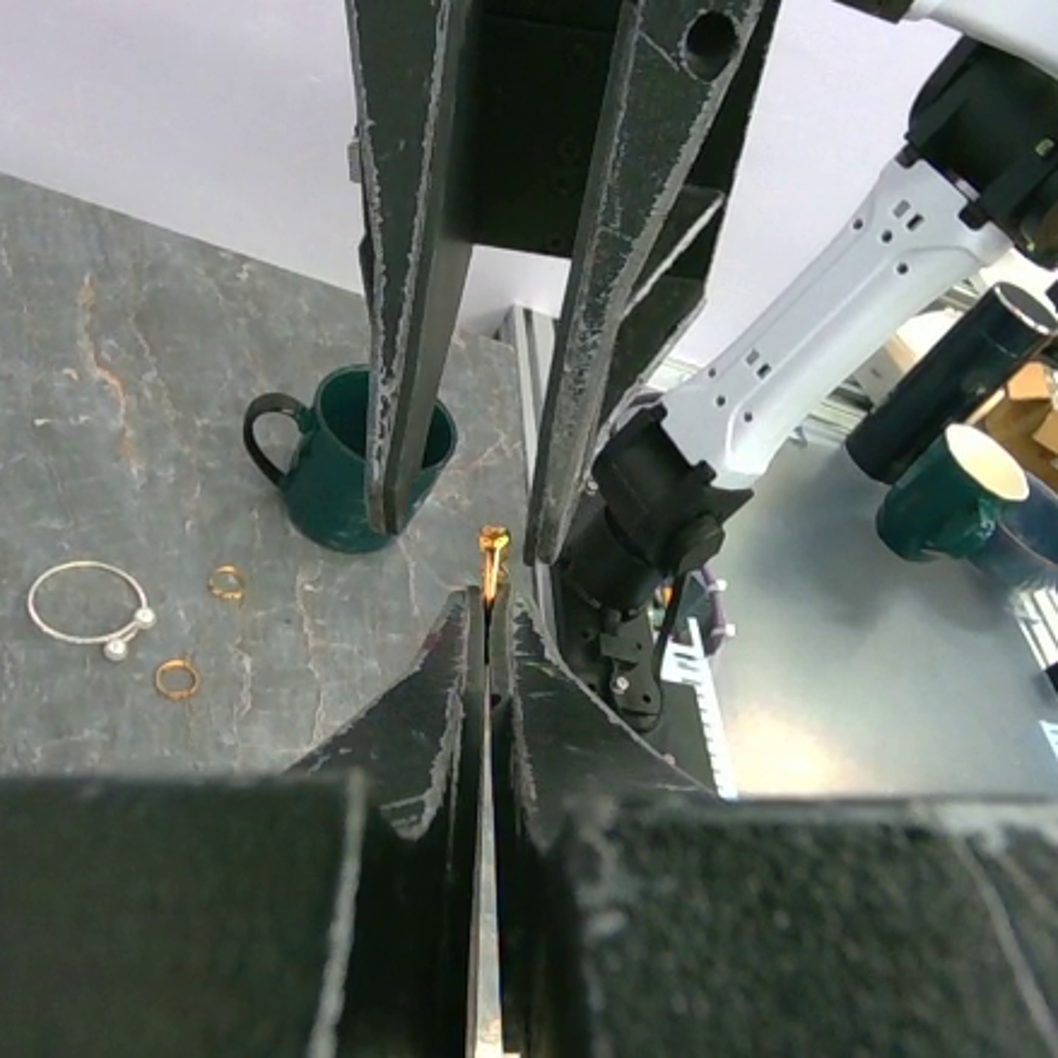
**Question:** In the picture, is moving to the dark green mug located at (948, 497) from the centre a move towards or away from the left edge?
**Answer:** away from

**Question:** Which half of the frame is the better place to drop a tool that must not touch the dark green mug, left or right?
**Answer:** left

